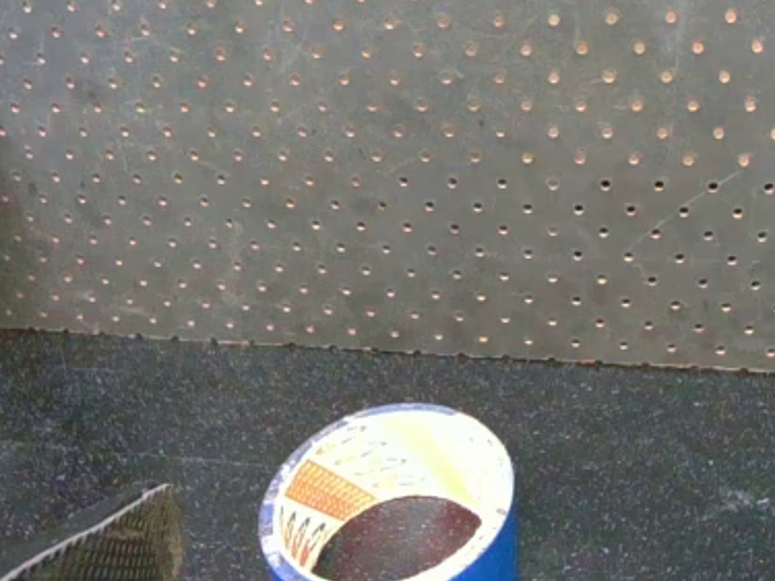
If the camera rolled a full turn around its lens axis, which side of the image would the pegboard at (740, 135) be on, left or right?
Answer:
right
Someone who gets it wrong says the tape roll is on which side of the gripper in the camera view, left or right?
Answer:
right
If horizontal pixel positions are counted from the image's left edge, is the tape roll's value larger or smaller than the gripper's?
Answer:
smaller
